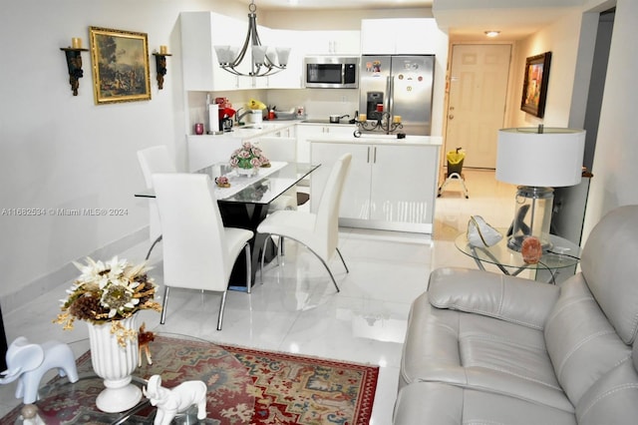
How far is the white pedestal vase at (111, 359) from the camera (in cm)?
187.4
